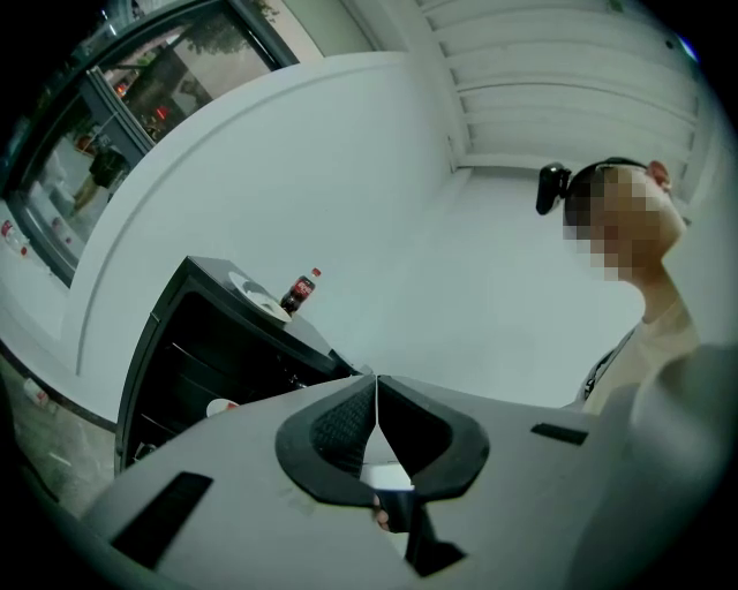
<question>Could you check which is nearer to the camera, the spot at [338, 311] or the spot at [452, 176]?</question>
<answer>spot at [338, 311]</answer>
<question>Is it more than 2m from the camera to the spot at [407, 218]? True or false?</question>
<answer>False</answer>
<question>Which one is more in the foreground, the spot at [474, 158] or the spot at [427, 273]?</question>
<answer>spot at [427, 273]</answer>
